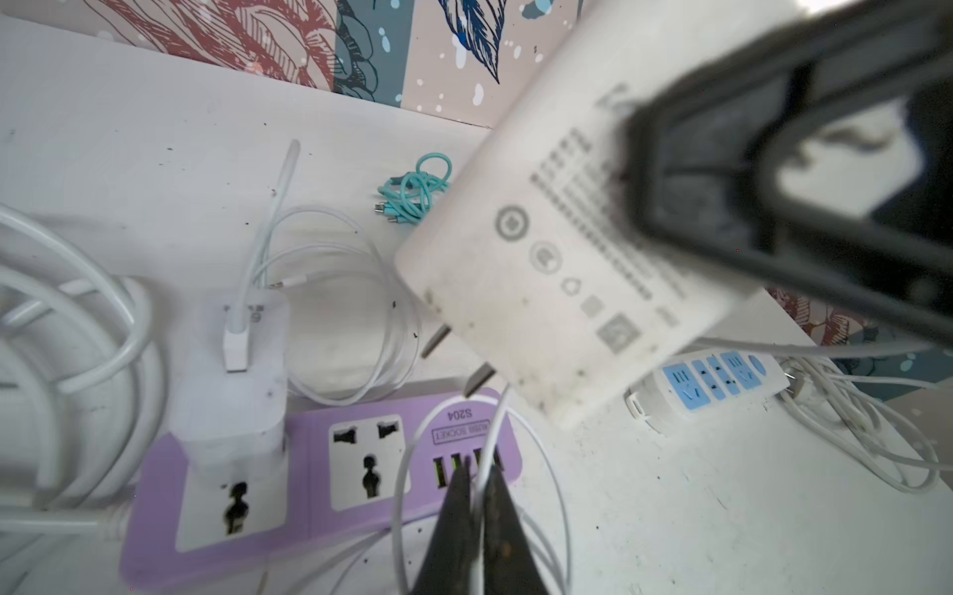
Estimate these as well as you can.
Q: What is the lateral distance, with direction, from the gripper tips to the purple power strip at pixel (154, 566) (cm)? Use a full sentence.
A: For the fingers to line up with the purple power strip at pixel (154, 566), the hand should shift 10.6 cm left.
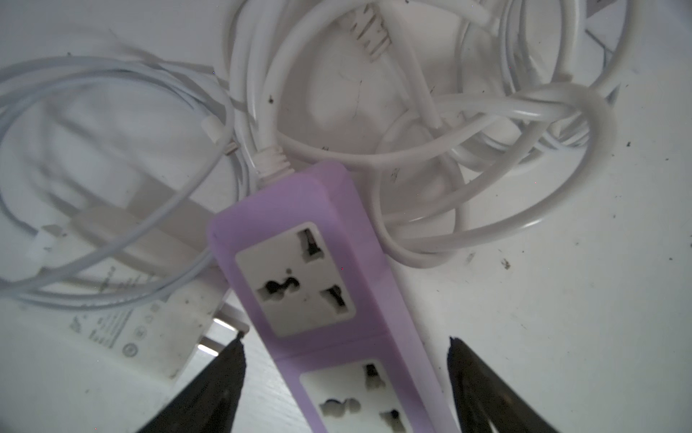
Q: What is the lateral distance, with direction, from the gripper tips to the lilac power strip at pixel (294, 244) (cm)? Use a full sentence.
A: For the fingers to line up with the lilac power strip at pixel (294, 244), the hand should shift 1.6 cm left.
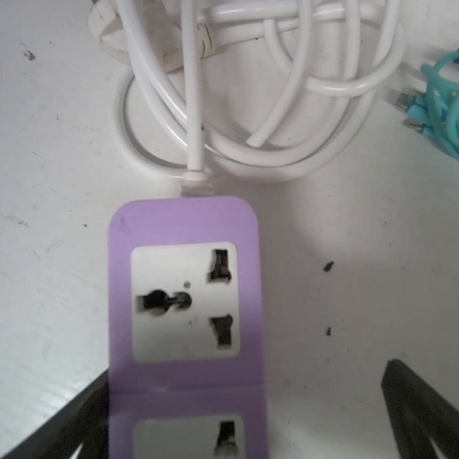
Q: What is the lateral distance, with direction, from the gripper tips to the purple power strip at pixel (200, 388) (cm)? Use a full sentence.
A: For the fingers to line up with the purple power strip at pixel (200, 388), the hand should shift 1.8 cm left.
